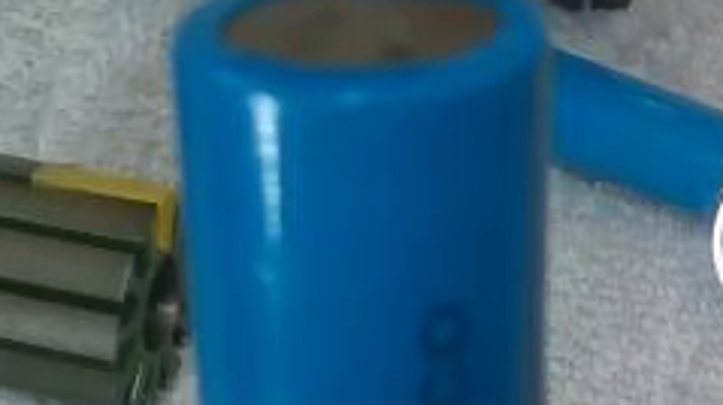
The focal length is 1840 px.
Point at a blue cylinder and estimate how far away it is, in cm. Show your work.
Location: (627, 134)
Opposite edges: (620, 182), (655, 89)
Apparent size = √((655 - 620)² + (182 - 89)²) = 99 px
Physical size ≈ 1.6 cm
Distance from the camera = focal length × physical size / apparent size = 1840 × 1.6 / 99 = 29.7 cm
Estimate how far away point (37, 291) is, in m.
0.293
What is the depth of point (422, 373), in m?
0.070
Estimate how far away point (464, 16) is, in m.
0.073
